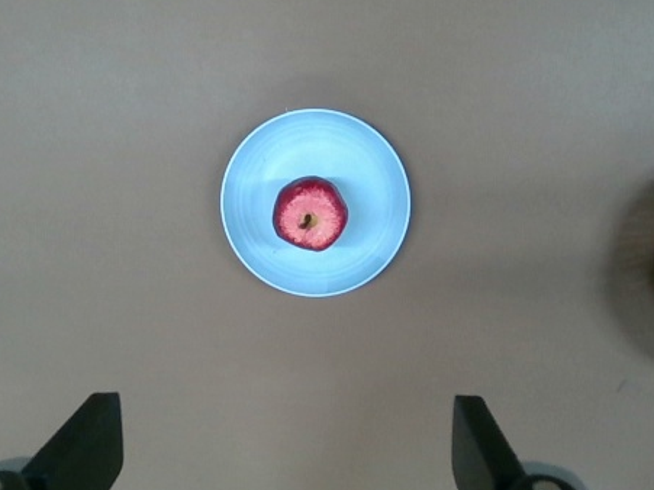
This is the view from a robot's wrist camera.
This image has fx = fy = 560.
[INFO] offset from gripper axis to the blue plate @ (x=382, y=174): 0.073 meters to the right, 0.068 meters up
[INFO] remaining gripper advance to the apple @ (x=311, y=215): 0.372 meters
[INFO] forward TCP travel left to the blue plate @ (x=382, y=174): 0.437 meters
